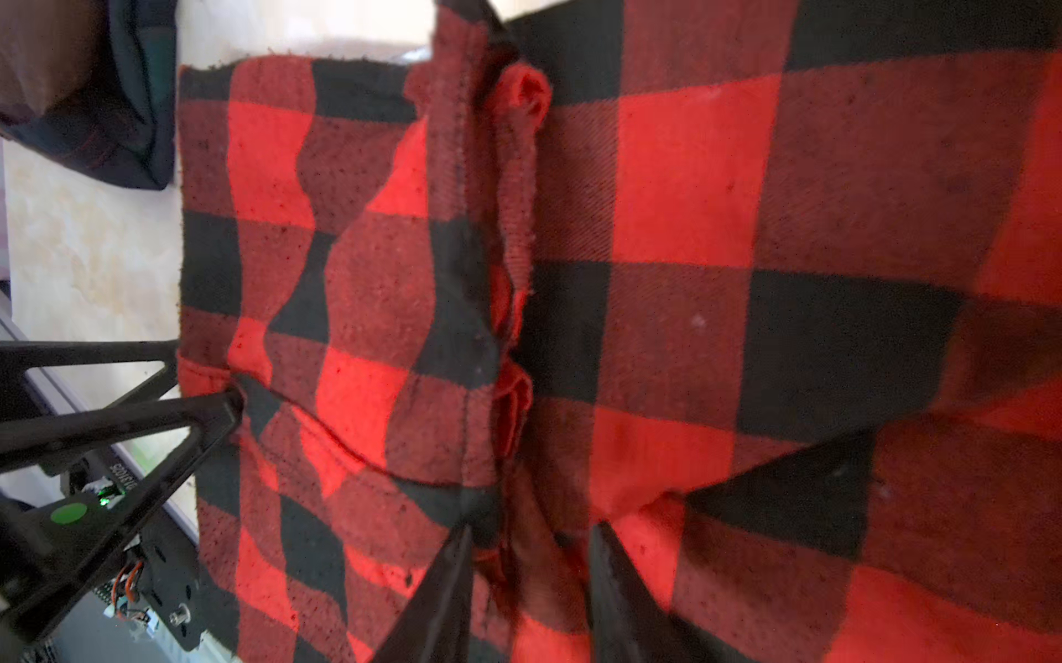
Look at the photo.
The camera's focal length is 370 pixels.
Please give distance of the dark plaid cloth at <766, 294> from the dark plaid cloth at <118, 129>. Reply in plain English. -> The distance separating the dark plaid cloth at <766, 294> and the dark plaid cloth at <118, 129> is roughly 29.5 centimetres.
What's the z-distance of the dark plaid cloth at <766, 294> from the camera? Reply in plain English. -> The depth of the dark plaid cloth at <766, 294> is 8.6 centimetres.
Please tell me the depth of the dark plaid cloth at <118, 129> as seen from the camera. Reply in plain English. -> The estimated depth of the dark plaid cloth at <118, 129> from the camera is 18.9 centimetres.
